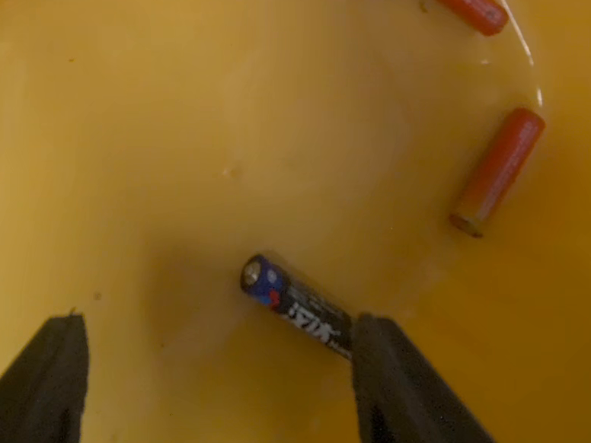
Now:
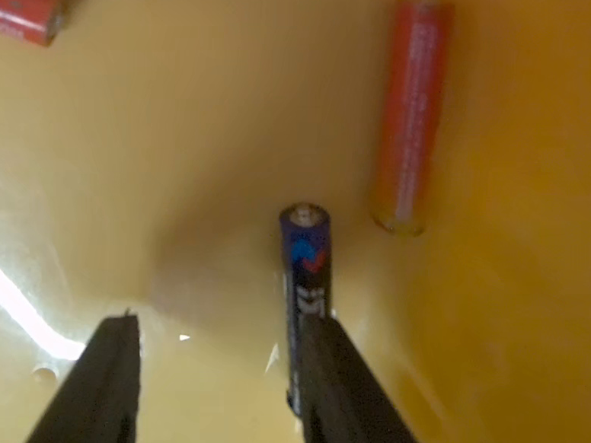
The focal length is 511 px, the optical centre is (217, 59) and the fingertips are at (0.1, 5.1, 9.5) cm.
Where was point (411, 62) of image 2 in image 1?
[518, 139]
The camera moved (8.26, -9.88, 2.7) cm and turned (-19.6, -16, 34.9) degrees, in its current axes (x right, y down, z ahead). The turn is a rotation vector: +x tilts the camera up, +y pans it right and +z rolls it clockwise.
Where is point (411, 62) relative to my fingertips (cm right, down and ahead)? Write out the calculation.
Match in image 1: (518, 139)
Lens distortion: small
Without the rotation = (518, 139) rotated by (19.6, 16, -34.9) degrees = (711, -338)
Parallax in y = -338 − 62 = -400 px
Pixels from centre = -338 − 59 = -397 px
Depth = (focal length × move down − pixels from centre × move ahead) / parallax = (511 × (-9.88) − (-397) × 2.7) / (-400) = (-5048.68 − (-1071.9)) / (-400) = -3976.78 / (-400) = 9.9 cm
Right of the camera = (x − centre x) × depth / focal length = (411 − 217) × 9.9 / 511 = 3.8 cm
Down from the camera = (y − centre y) × depth / focal length = (62 − 59) × 9.9 / 511 = 0.1 cm
Offset = (right, down, depth) − fingertips = (3.8, 0.1, 9.9) − (0.1, 5.1, 9.5) = (3.7, -5.0, 0.4) cm
Between the fingers? no
